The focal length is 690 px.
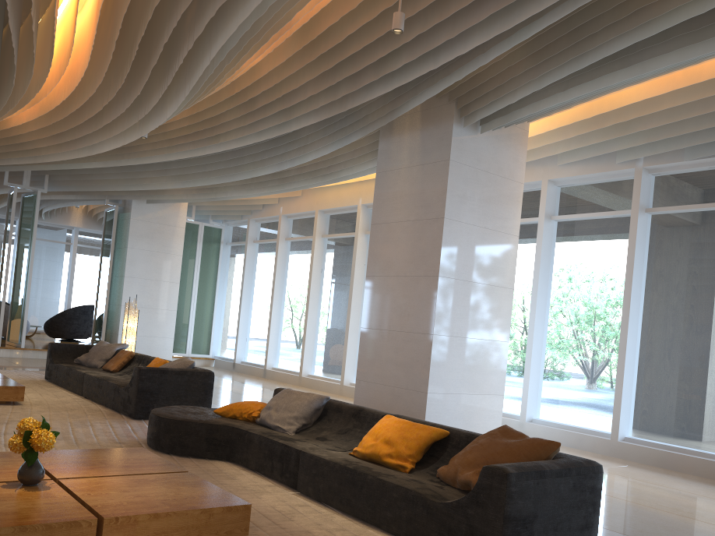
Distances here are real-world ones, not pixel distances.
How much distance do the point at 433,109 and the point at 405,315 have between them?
2306 millimetres

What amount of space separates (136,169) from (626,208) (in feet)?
28.7

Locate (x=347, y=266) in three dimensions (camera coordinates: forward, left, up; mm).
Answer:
(13147, 183, 31)

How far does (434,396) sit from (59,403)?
4.45m

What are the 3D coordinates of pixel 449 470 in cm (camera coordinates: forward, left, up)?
(426, -58, -128)

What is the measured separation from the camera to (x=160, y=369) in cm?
760

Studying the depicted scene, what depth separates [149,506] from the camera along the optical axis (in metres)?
3.44

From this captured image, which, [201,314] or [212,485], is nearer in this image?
[212,485]

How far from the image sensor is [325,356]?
43.7ft

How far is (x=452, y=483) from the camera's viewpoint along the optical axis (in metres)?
4.19

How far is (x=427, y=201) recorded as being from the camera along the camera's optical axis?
7.64 meters

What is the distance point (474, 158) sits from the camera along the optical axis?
7.70 m

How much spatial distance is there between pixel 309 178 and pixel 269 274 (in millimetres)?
4543

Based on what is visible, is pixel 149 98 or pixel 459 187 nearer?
pixel 459 187

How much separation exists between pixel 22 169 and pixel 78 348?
4.22 m

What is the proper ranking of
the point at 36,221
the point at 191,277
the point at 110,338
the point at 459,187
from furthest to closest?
the point at 191,277 > the point at 110,338 > the point at 36,221 > the point at 459,187

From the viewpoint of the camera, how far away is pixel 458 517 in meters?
3.62

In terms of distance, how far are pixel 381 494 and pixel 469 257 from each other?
156 inches

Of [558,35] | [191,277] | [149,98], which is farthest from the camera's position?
[191,277]

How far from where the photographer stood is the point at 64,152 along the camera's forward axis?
1148 centimetres

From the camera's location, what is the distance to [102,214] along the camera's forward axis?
64.6ft

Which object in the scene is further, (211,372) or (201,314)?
(201,314)

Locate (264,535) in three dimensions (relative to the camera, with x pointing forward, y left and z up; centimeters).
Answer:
(382, 53, -151)
